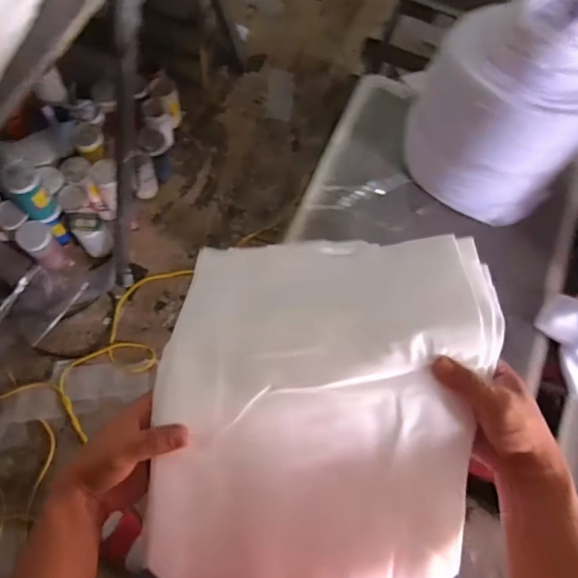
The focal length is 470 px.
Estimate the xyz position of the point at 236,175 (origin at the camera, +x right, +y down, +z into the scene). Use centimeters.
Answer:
(-19.3, -40.8, 168.1)

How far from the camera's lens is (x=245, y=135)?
1.774 m

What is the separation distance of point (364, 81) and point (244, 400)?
2.184 ft

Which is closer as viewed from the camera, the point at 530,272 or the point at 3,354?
the point at 530,272

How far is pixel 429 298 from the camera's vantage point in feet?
1.661

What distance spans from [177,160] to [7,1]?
2.941 feet

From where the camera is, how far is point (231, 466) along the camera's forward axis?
41.9 cm

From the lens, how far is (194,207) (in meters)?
1.621

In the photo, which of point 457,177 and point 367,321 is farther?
point 457,177

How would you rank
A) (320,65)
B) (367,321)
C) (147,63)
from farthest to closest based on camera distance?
(320,65)
(147,63)
(367,321)

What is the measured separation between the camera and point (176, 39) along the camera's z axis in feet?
5.146

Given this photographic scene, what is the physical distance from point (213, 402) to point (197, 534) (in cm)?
11.9

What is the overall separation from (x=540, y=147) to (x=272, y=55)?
1502 millimetres

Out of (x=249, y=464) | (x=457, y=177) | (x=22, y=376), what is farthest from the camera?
(x=22, y=376)

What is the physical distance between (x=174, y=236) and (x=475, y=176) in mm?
1132

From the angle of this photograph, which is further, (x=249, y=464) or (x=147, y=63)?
(x=147, y=63)

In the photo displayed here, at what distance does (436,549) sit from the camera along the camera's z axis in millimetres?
463

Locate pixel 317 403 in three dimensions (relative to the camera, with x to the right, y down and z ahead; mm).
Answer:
(23, 103, 428)

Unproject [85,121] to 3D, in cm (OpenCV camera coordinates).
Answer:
(-68.8, -56.5, 152.0)

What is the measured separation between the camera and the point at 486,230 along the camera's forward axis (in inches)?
30.58

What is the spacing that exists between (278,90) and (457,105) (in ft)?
4.397

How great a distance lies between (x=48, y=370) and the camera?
1378mm

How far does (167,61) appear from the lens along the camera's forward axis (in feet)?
5.202
